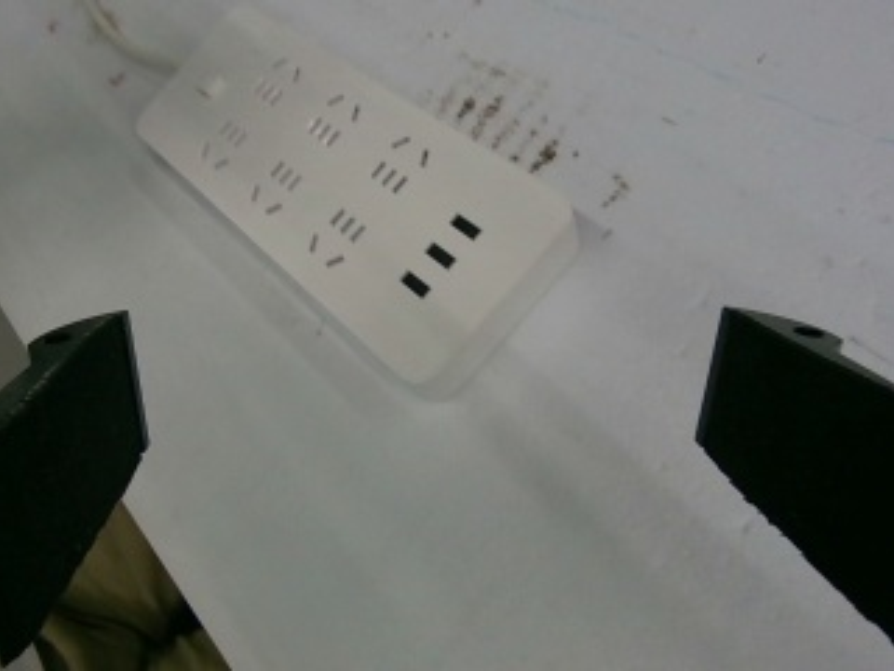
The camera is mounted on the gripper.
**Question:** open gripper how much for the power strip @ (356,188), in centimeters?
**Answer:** 8.5 cm.

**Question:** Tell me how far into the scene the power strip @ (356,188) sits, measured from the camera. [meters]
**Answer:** 0.246 m.

